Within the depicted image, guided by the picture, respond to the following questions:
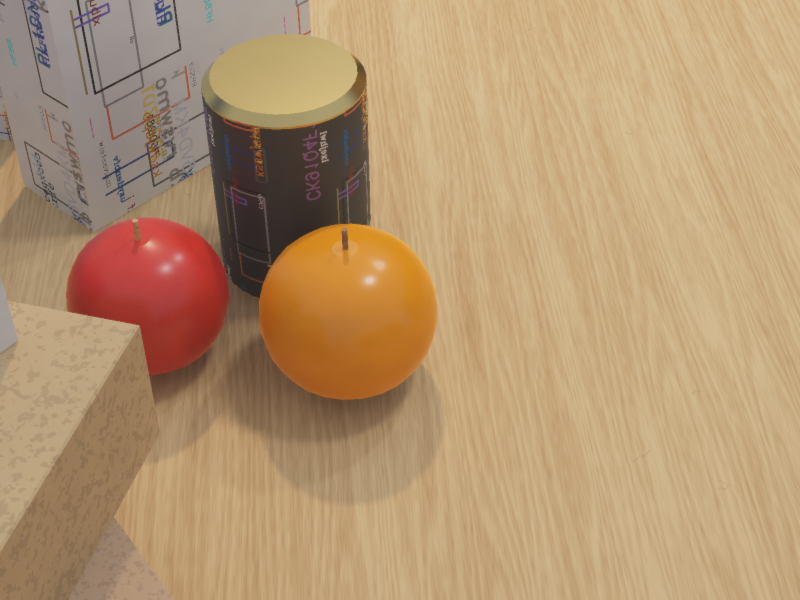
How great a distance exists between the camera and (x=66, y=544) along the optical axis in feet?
1.45

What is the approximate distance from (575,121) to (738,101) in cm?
9.8

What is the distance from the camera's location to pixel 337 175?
601 millimetres

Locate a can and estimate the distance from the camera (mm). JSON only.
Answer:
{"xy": [284, 147], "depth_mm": 580}

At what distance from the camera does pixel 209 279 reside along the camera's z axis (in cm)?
58.5

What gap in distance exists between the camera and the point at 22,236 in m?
0.69

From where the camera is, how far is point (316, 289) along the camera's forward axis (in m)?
0.56

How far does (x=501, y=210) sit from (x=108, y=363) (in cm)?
29.8

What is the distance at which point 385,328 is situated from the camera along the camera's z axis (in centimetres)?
55.6

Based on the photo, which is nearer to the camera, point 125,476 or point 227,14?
point 125,476

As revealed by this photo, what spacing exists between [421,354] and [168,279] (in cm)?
11.3

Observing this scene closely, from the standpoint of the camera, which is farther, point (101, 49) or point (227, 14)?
point (227, 14)

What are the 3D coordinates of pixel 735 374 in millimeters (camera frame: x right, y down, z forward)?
(152, 34, 610)

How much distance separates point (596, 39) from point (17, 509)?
531 mm

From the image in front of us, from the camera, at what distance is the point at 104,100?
65.4 centimetres

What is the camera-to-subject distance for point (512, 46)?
0.82 metres

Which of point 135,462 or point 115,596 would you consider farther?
point 135,462

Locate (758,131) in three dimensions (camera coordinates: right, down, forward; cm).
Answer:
(20.1, -9.4, 75.2)
